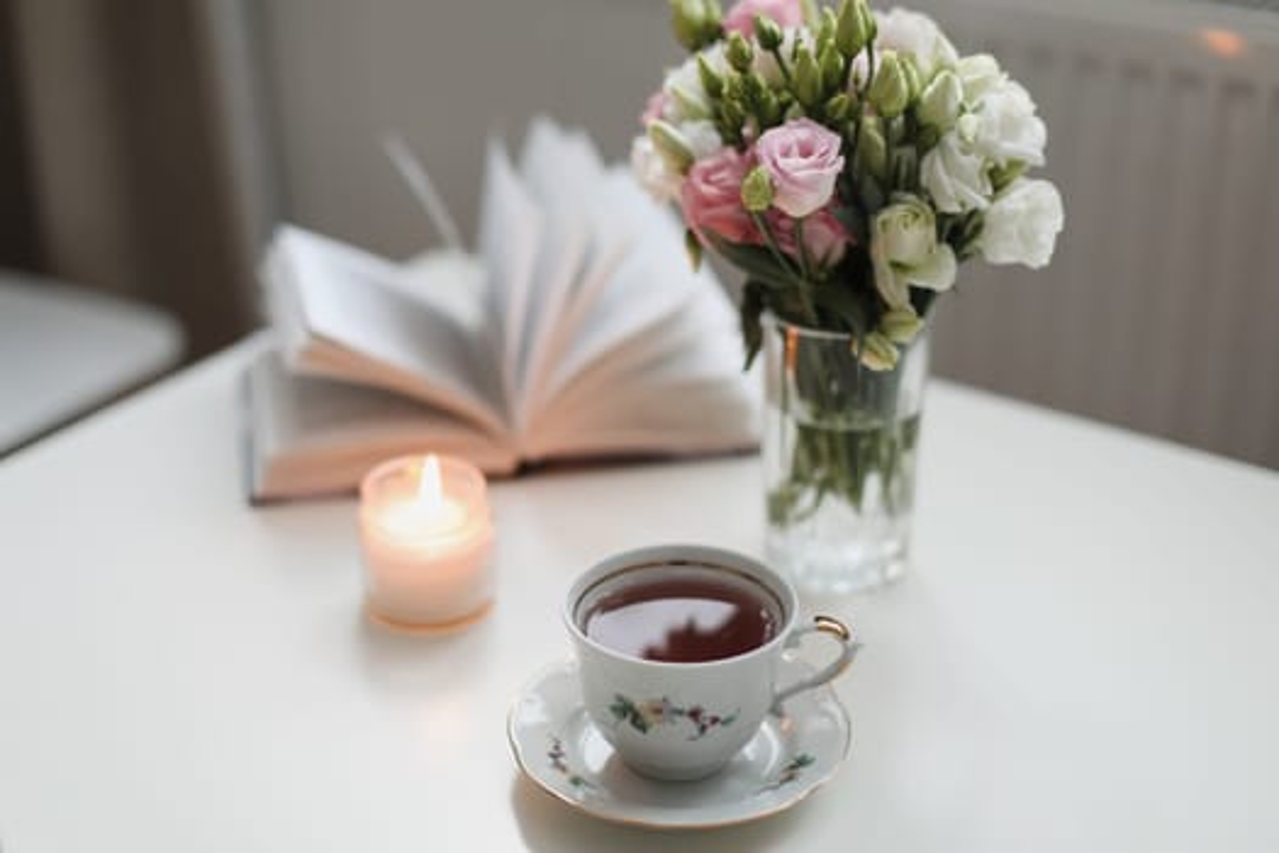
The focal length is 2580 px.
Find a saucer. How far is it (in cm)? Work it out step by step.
Location: (676, 805)
Endpoints: (512, 749), (839, 764)
Apparent span = sqrt((839 - 512)**2 + (764 - 749)**2) = 327 px
Actual span ~ 13.8 cm
Depth = focal length * actual span / apparent span = 2580 * 13.8 / 327 = 108.9 cm
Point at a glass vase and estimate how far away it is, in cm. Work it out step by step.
Location: (839, 456)
Endpoints: (834, 332), (844, 591)
Apparent span = sqrt((844 - 834)**2 + (591 - 332)**2) = 259 px
Actual span ~ 12.2 cm
Depth = focal length * actual span / apparent span = 2580 * 12.2 / 259 = 121.5 cm
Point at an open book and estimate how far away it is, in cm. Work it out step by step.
Location: (500, 339)
Endpoints: (247, 378), (724, 300)
Apparent span = sqrt((724 - 247)**2 + (378 - 300)**2) = 483 px
Actual span ~ 25.3 cm
Depth = focal length * actual span / apparent span = 2580 * 25.3 / 483 = 135.1 cm
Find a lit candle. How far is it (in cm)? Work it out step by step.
Location: (427, 542)
Endpoints: (417, 456), (434, 625)
Apparent span = sqrt((434 - 417)**2 + (625 - 456)**2) = 170 px
Actual span ~ 7.9 cm
Depth = focal length * actual span / apparent span = 2580 * 7.9 / 170 = 119.9 cm
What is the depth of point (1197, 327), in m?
1.709
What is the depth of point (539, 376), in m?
1.331
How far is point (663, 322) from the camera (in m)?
1.351
